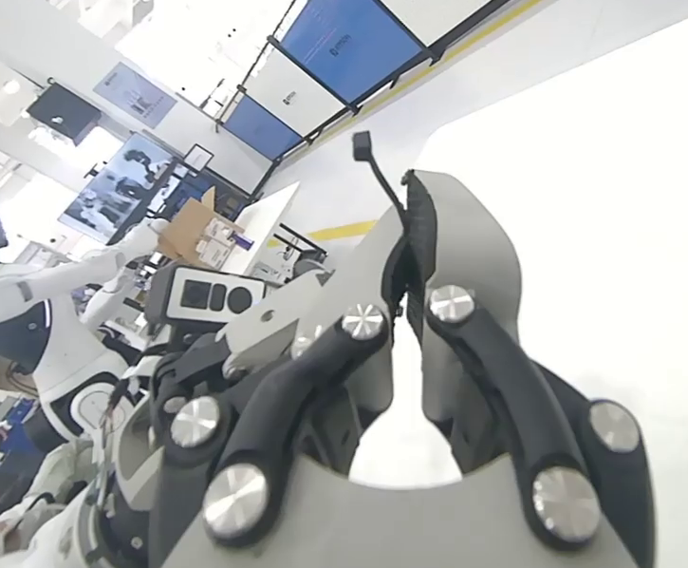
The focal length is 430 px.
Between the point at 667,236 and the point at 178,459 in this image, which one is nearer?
the point at 178,459

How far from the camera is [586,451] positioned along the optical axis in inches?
2.60

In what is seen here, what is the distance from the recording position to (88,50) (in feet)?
11.611

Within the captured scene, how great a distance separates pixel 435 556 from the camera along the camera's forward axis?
58 millimetres

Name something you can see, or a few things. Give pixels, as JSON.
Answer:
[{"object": "thin black plastic zip tie", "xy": [375, 164]}]

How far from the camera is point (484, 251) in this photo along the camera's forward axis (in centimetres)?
9.9

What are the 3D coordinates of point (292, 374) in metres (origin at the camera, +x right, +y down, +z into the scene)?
(-0.008, 0.015, 0.085)

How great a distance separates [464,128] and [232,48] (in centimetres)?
510.2

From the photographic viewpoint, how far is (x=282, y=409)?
0.256ft

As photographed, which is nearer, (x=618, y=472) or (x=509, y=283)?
(x=618, y=472)

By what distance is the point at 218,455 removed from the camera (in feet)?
0.257

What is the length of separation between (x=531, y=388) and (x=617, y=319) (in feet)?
0.861

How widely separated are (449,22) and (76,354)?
2576mm

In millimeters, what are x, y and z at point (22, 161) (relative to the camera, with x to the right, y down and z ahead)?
(-2752, -1156, 4339)

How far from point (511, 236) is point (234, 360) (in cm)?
31.1

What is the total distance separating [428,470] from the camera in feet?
1.238

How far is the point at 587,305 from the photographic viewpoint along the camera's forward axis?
302 mm

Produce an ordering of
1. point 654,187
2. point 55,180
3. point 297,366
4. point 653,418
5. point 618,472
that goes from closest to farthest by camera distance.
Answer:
point 618,472 < point 297,366 < point 653,418 < point 654,187 < point 55,180
